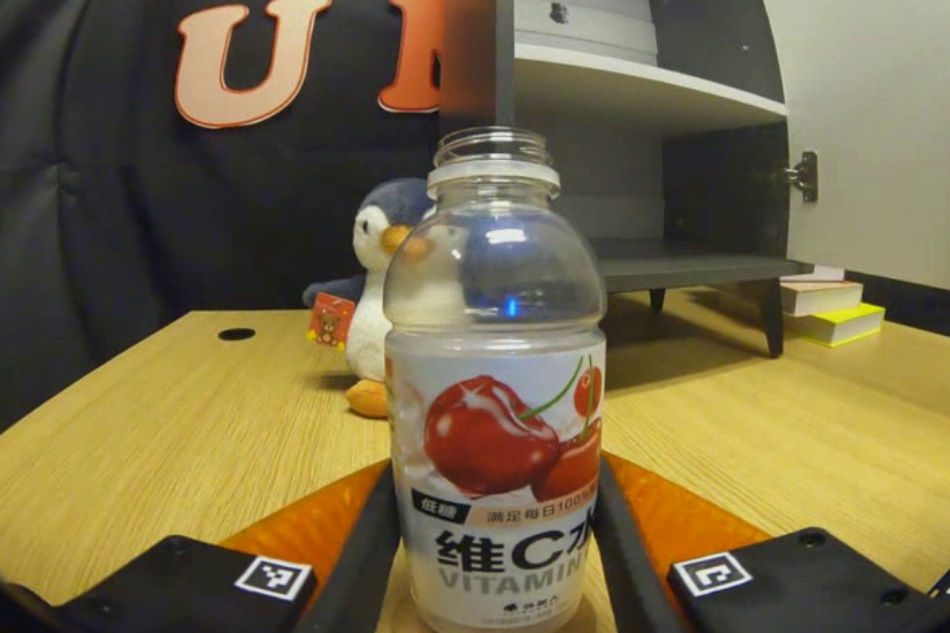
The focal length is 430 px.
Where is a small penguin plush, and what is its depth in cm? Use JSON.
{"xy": [394, 210], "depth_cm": 34.9}
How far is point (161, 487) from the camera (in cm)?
19.1
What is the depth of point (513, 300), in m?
0.10
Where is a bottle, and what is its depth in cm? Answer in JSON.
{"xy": [496, 290], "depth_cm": 10.4}
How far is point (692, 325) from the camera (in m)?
0.58
